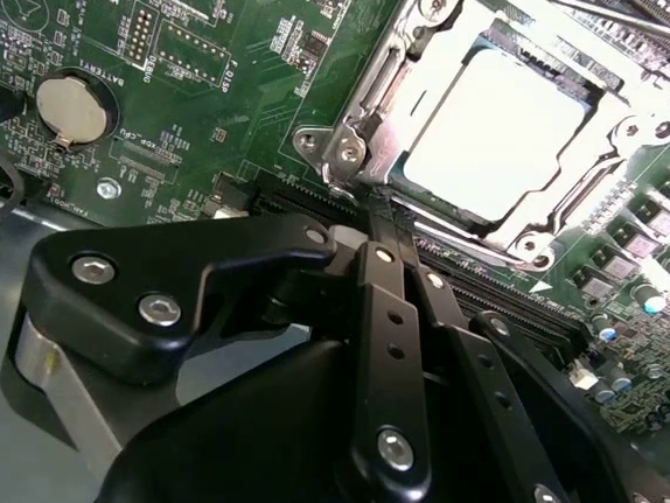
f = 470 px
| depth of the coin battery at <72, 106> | 136 millimetres |
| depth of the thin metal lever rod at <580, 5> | 120 millimetres |
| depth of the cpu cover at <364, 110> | 133 millimetres |
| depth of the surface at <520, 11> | 120 millimetres |
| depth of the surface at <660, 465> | 208 millimetres |
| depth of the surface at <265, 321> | 108 millimetres |
